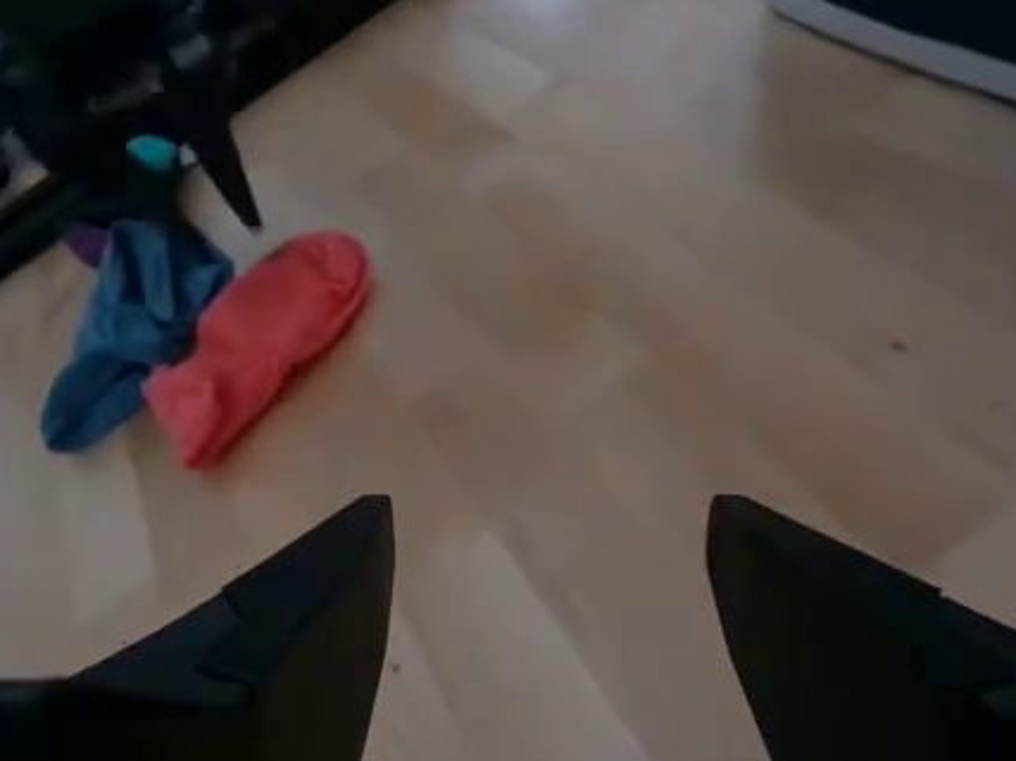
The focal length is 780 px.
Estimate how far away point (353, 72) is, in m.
0.560
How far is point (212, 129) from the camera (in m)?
0.355
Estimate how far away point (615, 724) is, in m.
0.223
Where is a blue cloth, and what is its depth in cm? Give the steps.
Pixel: (165, 269)
Edges: (99, 441), (181, 226)
Span in pixels = sqrt((181 - 99)^2 + (441 - 226)^2) = 230 px
Physical span ≈ 12.2 cm
Depth = focal length * physical span / span in pixels = 780 * 12.2 / 230 = 41.4 cm
